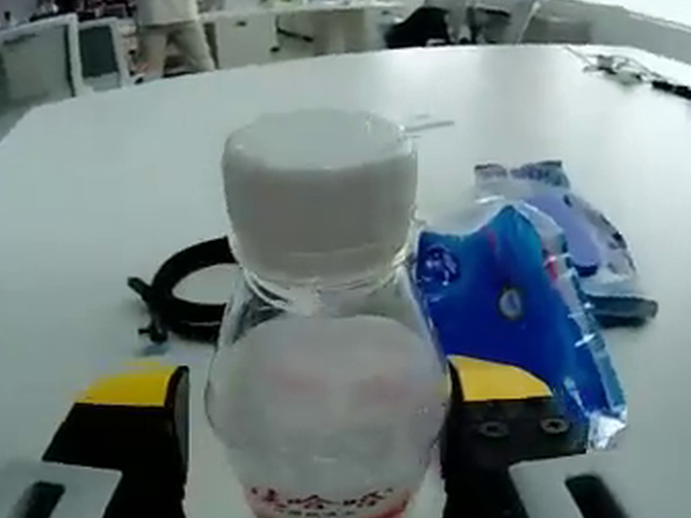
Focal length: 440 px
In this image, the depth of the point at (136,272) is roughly 31.6 centimetres.
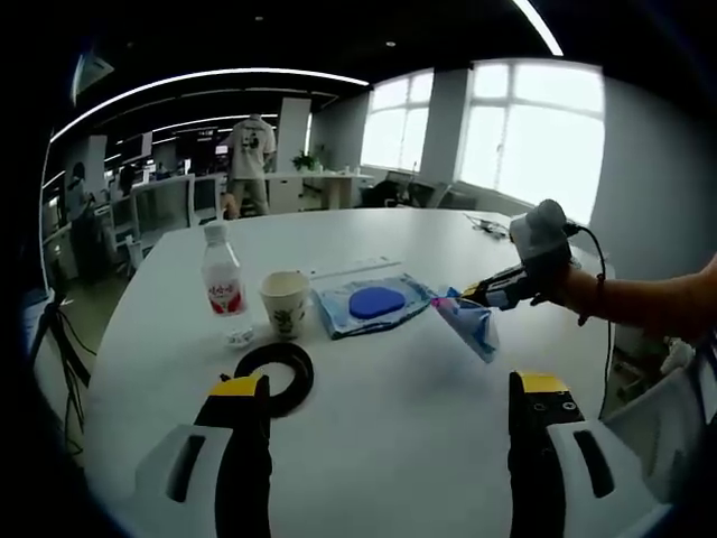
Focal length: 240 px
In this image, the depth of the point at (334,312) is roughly 38.0 centimetres.
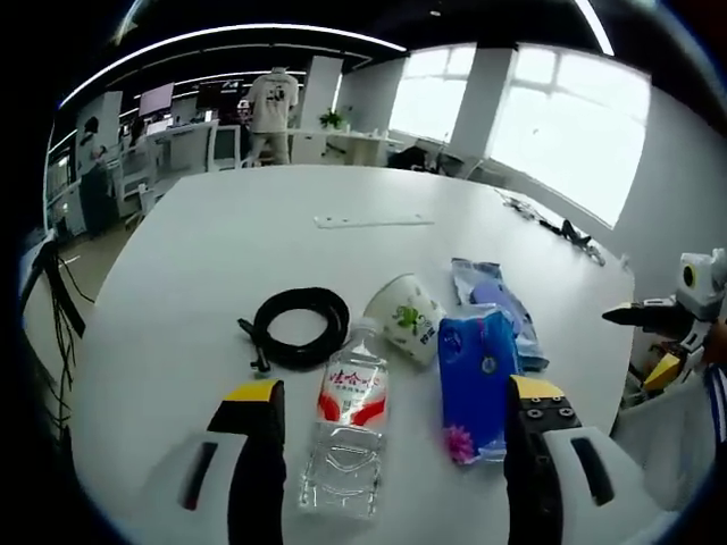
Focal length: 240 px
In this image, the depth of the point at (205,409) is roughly 14.2 centimetres.
